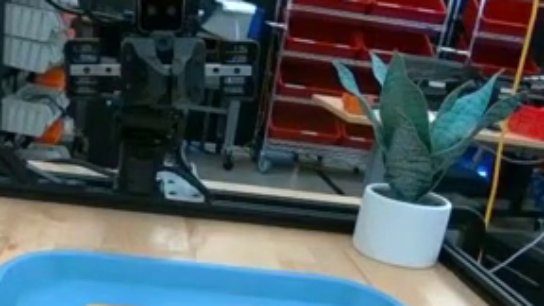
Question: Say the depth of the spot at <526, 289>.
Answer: 2765 mm, roughly.

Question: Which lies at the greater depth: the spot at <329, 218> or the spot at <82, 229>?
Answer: The spot at <329, 218> sits farther back.

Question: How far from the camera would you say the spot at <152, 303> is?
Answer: Close to 485 mm.

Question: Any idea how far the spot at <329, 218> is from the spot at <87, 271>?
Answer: Roughly 345 mm in a straight line.

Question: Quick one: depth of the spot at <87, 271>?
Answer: 502 mm, roughly.

